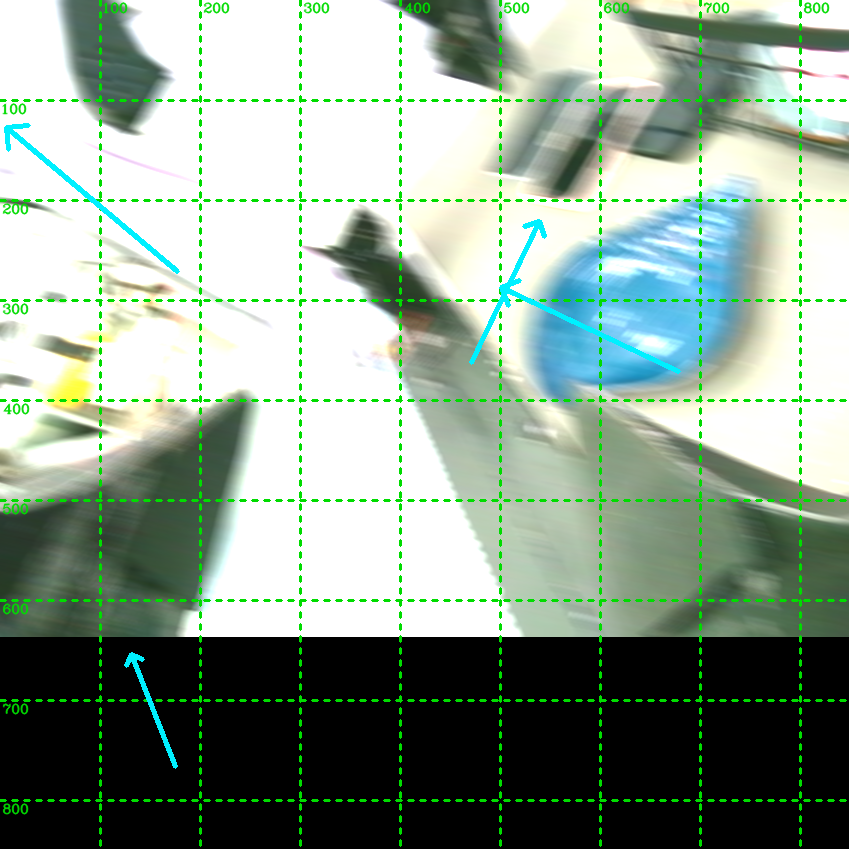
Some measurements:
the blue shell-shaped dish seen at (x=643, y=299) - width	17cm
